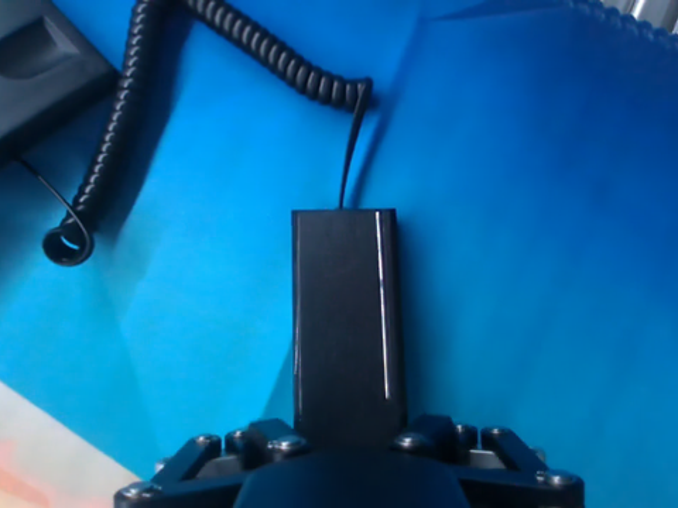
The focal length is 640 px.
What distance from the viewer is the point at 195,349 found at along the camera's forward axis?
0.28 m

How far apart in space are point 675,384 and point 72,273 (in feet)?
0.89

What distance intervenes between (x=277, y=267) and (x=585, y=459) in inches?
6.31

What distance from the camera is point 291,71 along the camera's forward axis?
276 millimetres

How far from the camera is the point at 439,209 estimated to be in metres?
0.28

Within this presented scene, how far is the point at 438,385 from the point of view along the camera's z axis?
0.922 ft

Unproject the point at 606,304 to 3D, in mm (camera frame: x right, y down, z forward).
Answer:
(120, 23, 284)

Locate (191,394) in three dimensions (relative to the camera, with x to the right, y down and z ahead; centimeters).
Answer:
(-6.3, 6.1, 27.9)

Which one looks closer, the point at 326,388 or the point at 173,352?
the point at 326,388

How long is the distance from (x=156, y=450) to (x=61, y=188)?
120 mm

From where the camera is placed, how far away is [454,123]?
0.29 m

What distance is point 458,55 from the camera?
0.943 ft

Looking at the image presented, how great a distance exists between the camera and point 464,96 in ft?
0.94

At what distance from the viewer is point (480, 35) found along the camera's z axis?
0.29 metres

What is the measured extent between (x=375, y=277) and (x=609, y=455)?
133 millimetres

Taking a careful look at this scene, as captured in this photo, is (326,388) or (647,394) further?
(647,394)

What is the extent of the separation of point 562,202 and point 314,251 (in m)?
0.12

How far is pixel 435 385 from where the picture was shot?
11.06 inches

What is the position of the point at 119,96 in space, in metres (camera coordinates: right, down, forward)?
(-0.092, -0.066, 0.271)

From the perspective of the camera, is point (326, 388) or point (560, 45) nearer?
point (326, 388)

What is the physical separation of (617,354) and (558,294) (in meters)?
0.04
